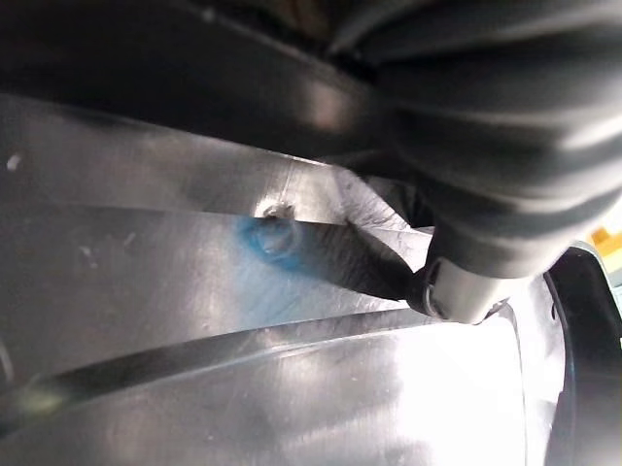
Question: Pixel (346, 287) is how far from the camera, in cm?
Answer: Around 9.4 centimetres.

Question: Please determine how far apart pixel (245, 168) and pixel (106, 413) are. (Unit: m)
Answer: Around 0.064 metres.

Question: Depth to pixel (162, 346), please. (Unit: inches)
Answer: Around 2.7 inches.

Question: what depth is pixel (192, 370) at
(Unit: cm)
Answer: Around 7.0 centimetres.

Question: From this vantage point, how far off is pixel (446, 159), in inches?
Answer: Around 3.0 inches.

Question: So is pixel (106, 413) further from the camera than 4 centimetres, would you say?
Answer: Yes.

